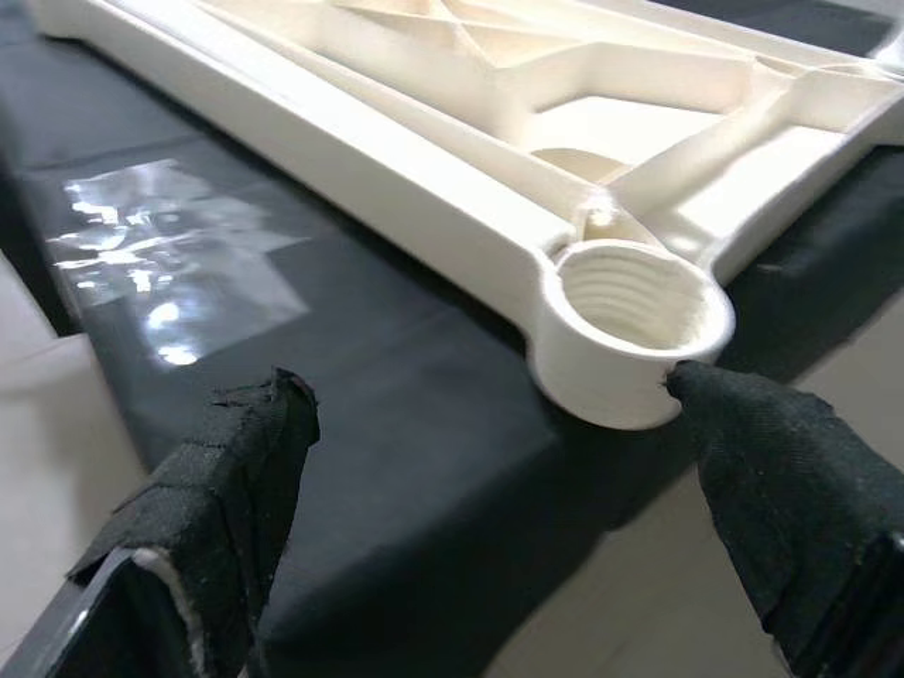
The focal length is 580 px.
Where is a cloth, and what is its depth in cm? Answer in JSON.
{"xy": [801, 497], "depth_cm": 7.0}
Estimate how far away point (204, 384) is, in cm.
18.6
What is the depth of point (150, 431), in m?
0.17
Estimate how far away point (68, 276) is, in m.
0.23
